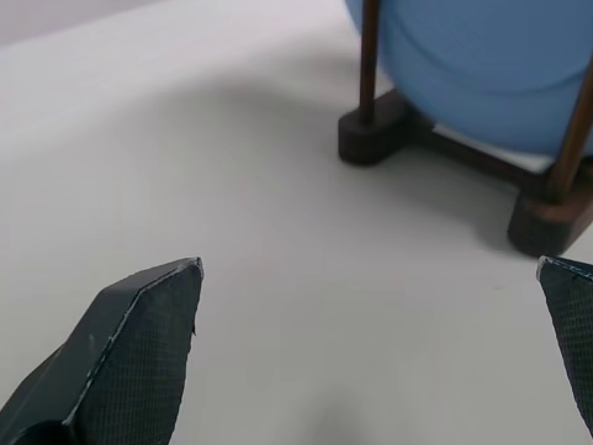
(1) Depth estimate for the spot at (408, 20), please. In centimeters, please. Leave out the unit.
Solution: 19.5
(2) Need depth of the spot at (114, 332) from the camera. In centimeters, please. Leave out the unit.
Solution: 6.7
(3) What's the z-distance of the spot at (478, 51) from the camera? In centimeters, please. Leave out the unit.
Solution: 17.9
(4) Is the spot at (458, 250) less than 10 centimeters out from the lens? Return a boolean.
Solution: false
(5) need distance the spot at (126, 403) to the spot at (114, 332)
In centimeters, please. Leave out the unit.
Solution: 1.0
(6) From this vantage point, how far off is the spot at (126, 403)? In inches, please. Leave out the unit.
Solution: 2.7
